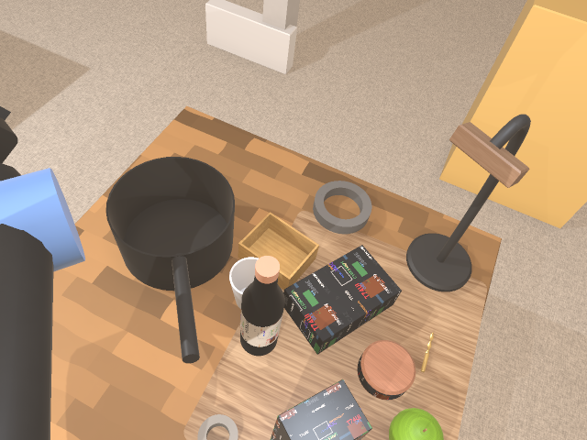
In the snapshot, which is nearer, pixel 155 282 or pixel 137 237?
pixel 155 282

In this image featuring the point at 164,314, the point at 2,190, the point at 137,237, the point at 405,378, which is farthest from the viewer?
the point at 137,237

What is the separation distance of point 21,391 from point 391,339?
0.600m

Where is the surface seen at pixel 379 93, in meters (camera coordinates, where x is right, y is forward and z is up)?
(0.416, 2.348, 0.617)

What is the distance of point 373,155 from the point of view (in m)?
2.102

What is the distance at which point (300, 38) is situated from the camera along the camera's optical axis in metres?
2.540

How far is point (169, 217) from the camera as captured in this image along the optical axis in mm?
887

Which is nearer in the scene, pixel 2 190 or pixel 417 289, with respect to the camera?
pixel 2 190

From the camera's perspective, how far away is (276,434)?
1.945 ft

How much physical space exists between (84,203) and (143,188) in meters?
1.081

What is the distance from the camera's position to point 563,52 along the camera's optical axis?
147.3 centimetres

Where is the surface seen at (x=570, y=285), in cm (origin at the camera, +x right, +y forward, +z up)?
(104.2, 181.7, -24.6)

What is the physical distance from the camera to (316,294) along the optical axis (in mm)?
769

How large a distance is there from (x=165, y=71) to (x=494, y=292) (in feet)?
5.669

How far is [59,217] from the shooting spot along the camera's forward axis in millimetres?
414

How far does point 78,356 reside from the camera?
0.731 meters

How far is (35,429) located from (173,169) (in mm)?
593
